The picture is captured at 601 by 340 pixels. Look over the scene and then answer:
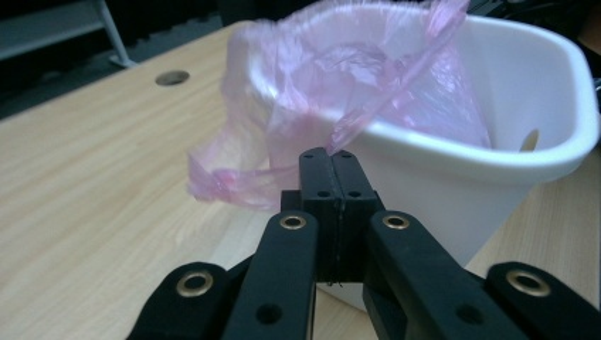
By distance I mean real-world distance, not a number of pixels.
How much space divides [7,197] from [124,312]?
188mm

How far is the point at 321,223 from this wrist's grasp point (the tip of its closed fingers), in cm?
3.3

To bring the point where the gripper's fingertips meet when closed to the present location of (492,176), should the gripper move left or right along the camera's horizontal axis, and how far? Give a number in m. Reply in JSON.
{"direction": "right", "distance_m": 0.046}

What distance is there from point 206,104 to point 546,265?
389 millimetres

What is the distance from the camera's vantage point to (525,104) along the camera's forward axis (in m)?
0.16

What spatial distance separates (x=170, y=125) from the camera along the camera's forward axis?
370mm

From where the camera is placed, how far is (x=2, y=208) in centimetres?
27.7

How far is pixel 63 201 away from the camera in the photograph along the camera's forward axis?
28.3 cm

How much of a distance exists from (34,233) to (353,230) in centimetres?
29.9

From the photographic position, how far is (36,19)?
1.69m

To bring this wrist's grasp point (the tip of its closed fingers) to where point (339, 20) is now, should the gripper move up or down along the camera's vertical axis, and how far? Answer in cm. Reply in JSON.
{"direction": "up", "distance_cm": 9.7}

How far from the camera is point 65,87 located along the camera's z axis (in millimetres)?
1818

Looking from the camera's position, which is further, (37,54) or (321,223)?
(37,54)

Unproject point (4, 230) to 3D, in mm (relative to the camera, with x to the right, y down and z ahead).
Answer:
(-252, 51, 261)

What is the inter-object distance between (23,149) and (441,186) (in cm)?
42.8

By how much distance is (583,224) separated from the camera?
260mm

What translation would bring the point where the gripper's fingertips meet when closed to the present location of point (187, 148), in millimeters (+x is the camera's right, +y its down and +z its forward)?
(-134, -32, 225)

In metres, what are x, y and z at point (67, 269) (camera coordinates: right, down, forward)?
(-0.178, 0.076, 0.232)

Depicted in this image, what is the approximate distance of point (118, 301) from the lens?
215mm

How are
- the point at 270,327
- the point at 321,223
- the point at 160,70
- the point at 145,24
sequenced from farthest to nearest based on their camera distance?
1. the point at 145,24
2. the point at 160,70
3. the point at 321,223
4. the point at 270,327

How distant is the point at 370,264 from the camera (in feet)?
0.27

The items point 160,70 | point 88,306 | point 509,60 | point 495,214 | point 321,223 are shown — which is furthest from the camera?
point 160,70

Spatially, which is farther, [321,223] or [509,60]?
[509,60]

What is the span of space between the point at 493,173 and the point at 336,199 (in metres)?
0.05

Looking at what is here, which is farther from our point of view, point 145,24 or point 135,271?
point 145,24

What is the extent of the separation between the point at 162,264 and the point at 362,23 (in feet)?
0.73

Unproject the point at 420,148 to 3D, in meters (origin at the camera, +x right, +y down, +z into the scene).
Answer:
(0.038, -0.007, 0.097)
